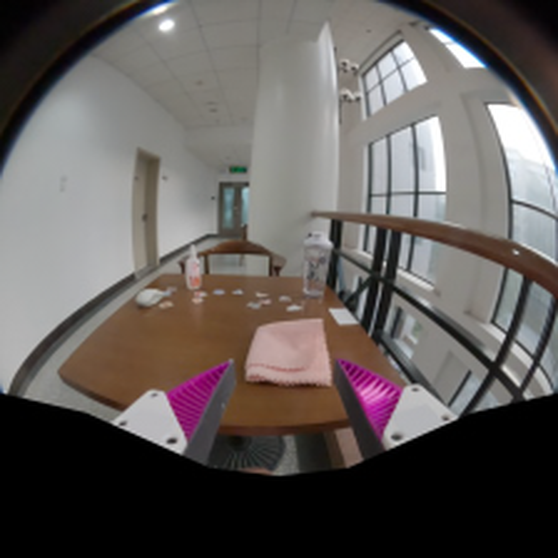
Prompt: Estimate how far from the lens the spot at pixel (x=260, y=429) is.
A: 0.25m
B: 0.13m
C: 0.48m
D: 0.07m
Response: A

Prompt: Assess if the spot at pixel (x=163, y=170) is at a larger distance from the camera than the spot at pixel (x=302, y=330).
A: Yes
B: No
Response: A

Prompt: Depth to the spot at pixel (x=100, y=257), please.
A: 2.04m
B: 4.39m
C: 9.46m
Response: A

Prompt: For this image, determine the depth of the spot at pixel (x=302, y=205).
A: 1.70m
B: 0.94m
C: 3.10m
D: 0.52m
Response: A

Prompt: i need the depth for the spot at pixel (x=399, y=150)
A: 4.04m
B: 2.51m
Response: A

